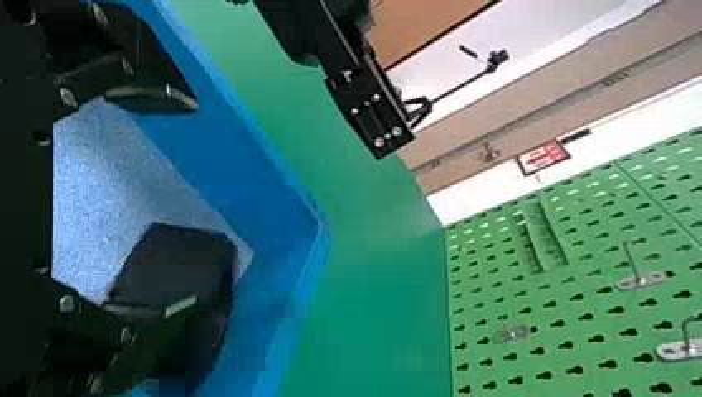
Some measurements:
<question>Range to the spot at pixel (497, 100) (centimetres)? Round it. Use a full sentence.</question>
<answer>The distance between the camera and the spot at pixel (497, 100) comes out to 191cm.</answer>
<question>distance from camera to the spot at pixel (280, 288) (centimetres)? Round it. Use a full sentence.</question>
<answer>As far as I can tell, the spot at pixel (280, 288) is 29cm from the camera.</answer>
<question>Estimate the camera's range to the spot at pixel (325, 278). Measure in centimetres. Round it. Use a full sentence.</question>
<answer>From the viewpoint of this photo, the spot at pixel (325, 278) is 48cm away.</answer>
